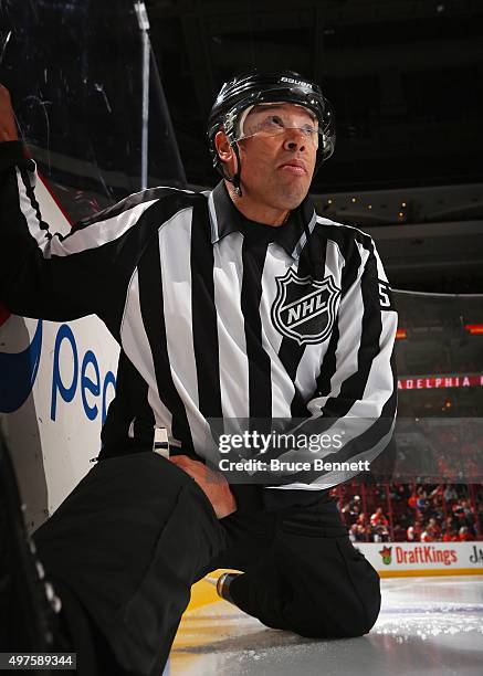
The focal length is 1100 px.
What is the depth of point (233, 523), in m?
2.185
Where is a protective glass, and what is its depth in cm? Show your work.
Position in the image: (279, 122)
Opposite edges: (240, 119), (317, 125)
Size in the image = √((317 − 240)² + (125 − 119)²) = 77 px
True size ≈ 17.6 cm
Depth = focal length × true size ÷ size in the image = 1100 × 17.6 ÷ 77 = 251.4 cm
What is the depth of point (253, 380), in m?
2.266
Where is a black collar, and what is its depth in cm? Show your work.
Position in the image: (239, 221)
Opposite edges: (210, 211), (311, 232)
Size in the image = √((311 − 210)² + (232 − 211)²) = 103 px
True size ≈ 23.2 cm
Depth = focal length × true size ÷ size in the image = 1100 × 23.2 ÷ 103 = 247.8 cm
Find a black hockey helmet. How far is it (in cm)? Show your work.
Position in the image: (268, 94)
Opposite edges: (210, 113), (329, 104)
Size in the image = √((329 − 210)² + (113 − 104)²) = 119 px
True size ≈ 27.1 cm
Depth = focal length × true size ÷ size in the image = 1100 × 27.1 ÷ 119 = 250.5 cm
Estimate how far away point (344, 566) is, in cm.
251.1
